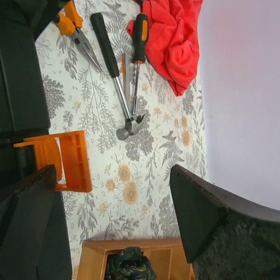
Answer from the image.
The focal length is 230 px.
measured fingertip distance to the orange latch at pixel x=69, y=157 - 1.1 in
